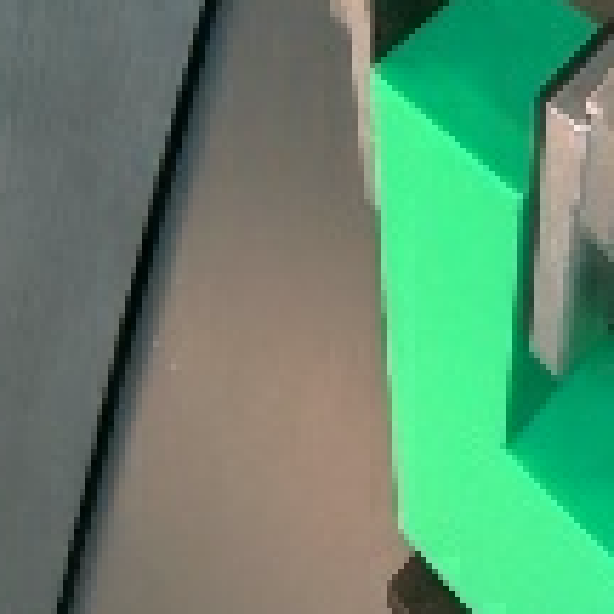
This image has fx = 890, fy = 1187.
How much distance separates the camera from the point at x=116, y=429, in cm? 34.3
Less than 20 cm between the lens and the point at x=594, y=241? Yes
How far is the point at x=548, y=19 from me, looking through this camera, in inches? 5.4
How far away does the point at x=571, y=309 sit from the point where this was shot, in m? 0.125
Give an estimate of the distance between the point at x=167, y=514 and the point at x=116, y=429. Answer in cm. 3.6
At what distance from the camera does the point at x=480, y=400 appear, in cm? 14.9
